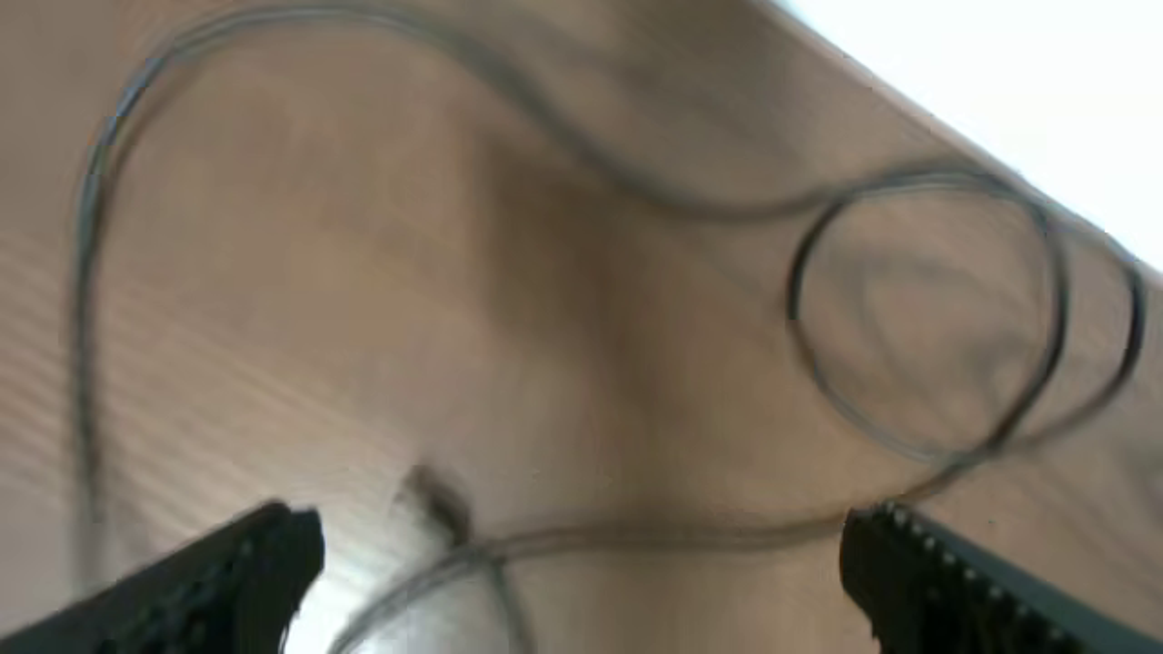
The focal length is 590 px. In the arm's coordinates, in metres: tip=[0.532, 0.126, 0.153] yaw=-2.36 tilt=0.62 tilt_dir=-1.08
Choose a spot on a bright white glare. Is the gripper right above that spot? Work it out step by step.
Bright white glare: pixel (1031, 71)
Spot straight below the gripper: (505, 454)
Gap right in the image ≈ 0.217 m
Gap up in the image ≈ 0.166 m
Image right, in the arm's axes = (cos(yaw), sin(yaw)) = (cos(-2.36), sin(-2.36)) = (-0.710, -0.704)
Image up, in the arm's axes = (-sin(yaw), cos(yaw)) = (0.704, -0.710)
Move = gap right * image right + gap up * image up = 0.217 * (-0.710, -0.704) + 0.166 * (0.704, -0.710) = (-0.037, -0.271) m
Goal = tip + move = (0.532, 0.126) + (-0.037, -0.271) = (0.495, -0.145) m
Length of the move = sqrt((-0.037)^2 + (-0.271)^2) = 0.274 m
Lined up (within 0.02 m)? 0.274 >= 0.02, so no
